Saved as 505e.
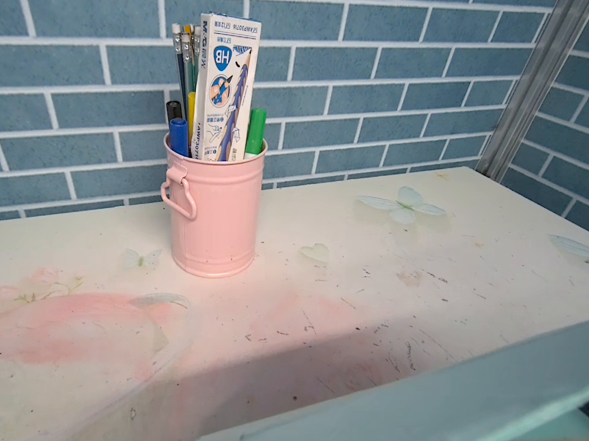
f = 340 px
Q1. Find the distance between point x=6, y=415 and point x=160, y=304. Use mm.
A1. about 141 millimeters

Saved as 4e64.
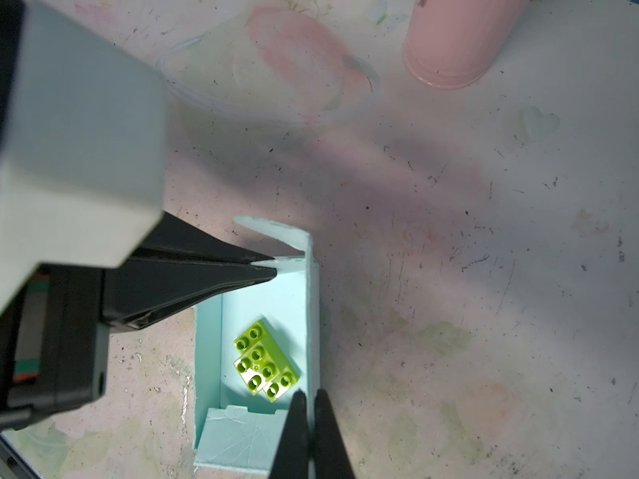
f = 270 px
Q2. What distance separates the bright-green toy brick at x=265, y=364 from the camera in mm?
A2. about 238 millimeters

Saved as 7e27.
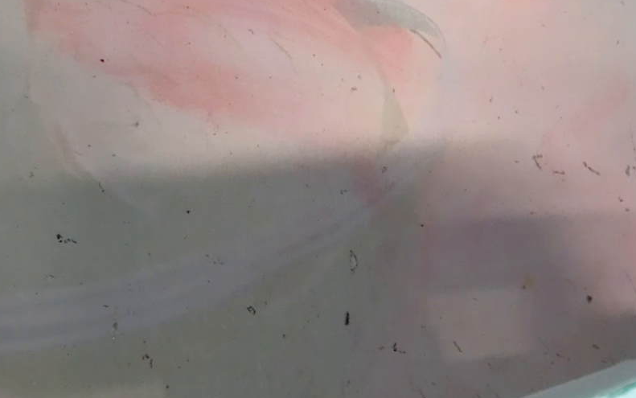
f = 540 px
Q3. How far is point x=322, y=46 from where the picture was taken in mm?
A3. about 252 millimeters

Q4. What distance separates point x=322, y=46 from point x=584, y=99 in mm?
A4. about 141 millimeters

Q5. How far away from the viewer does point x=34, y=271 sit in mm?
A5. about 176 millimeters

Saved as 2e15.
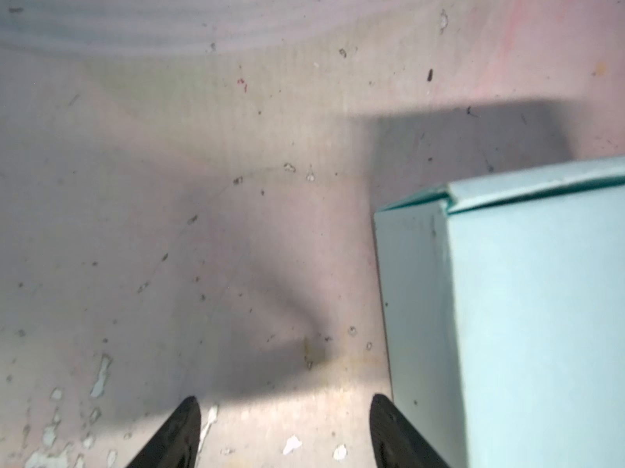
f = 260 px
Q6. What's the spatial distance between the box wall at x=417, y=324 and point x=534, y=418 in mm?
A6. about 41 millimeters

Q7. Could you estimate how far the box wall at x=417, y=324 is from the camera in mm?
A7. about 97 millimeters

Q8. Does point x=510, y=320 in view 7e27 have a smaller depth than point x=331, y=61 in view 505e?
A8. yes

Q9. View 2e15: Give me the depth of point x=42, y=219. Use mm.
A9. about 85 millimeters

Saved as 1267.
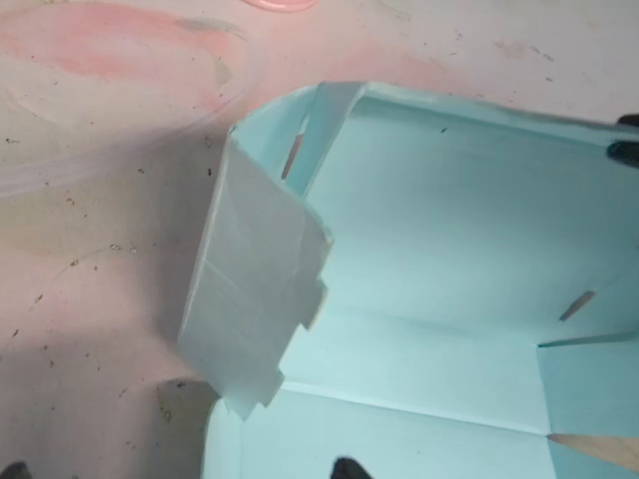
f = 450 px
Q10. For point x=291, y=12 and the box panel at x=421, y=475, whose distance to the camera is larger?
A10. point x=291, y=12

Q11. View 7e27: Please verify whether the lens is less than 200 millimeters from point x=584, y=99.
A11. no

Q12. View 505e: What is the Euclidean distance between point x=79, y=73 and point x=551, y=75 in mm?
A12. about 711 millimeters

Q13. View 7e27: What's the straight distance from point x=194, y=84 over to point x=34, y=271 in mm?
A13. about 94 millimeters

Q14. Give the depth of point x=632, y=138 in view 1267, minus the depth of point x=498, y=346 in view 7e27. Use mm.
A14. -85 millimeters

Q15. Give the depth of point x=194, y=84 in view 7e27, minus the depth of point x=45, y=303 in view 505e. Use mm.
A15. -60 millimeters

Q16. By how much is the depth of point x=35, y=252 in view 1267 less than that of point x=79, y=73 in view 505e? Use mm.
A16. 176 millimeters

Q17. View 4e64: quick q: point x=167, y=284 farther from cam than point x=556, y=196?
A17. no

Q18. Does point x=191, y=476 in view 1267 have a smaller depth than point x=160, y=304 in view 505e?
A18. yes

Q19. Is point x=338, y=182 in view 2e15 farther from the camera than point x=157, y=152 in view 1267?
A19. no

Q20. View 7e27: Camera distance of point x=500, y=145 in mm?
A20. about 276 millimeters

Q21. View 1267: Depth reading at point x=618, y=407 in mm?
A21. about 247 millimeters

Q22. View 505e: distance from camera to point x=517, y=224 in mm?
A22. about 552 millimeters

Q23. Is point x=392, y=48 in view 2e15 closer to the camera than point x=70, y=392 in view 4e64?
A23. no

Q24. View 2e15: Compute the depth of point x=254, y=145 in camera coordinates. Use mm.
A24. about 105 millimeters

